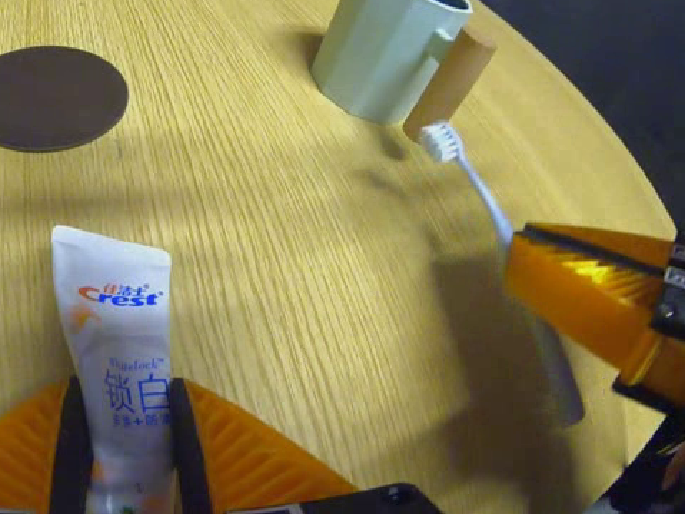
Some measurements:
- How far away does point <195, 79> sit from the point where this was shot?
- 0.24 m
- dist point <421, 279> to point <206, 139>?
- 0.14 m
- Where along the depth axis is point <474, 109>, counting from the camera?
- 0.38 m
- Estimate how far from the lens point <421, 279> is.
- 0.24 m
